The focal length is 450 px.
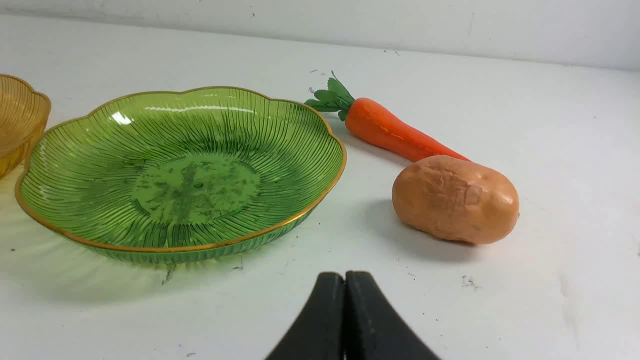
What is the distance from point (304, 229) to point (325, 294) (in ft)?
0.853

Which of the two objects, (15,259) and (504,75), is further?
(504,75)

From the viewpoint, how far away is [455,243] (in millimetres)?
355

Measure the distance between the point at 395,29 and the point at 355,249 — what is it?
1.646 ft

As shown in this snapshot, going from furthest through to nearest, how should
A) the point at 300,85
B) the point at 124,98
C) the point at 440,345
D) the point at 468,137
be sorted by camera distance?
the point at 300,85
the point at 468,137
the point at 124,98
the point at 440,345

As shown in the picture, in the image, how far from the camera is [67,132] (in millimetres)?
393

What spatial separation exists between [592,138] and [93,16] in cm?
77.9

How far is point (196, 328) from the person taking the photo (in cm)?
27.7

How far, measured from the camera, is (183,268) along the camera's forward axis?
31.8 centimetres

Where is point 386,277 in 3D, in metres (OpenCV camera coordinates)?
(0.040, 0.063, 0.322)

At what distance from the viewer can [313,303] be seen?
0.317 ft

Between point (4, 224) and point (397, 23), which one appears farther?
point (397, 23)

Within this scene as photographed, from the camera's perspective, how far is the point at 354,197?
0.401 metres

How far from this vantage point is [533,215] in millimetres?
392

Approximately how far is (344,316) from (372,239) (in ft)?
0.852

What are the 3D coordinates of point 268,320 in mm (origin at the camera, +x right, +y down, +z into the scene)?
(-38, 83, 285)

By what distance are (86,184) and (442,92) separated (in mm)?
442

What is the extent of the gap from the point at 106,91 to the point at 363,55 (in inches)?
14.88

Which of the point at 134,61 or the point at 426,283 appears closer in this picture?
the point at 426,283

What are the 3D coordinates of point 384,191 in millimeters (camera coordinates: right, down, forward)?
(50, 3, 409)

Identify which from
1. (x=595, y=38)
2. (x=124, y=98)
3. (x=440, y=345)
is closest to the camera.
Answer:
(x=440, y=345)

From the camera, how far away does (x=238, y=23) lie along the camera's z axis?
75.0cm

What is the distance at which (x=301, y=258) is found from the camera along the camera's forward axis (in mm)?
332
